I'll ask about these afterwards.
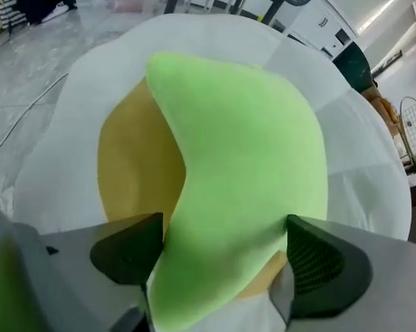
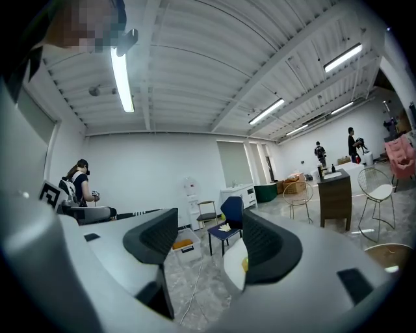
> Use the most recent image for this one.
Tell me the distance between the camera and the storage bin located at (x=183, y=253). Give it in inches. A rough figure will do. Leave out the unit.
40
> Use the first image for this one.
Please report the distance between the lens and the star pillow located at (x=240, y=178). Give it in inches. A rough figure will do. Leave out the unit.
4
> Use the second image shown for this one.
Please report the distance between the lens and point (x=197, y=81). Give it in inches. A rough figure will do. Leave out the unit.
59
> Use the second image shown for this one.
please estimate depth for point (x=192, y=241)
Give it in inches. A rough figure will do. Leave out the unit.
57
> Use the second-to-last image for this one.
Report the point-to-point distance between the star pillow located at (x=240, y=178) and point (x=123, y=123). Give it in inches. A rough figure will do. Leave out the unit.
7
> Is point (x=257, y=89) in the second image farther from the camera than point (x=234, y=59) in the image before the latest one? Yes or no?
Yes.
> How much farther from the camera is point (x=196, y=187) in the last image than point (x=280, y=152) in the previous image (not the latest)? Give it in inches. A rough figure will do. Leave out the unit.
96
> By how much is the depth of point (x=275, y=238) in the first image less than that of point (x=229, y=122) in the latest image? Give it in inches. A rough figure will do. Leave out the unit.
118
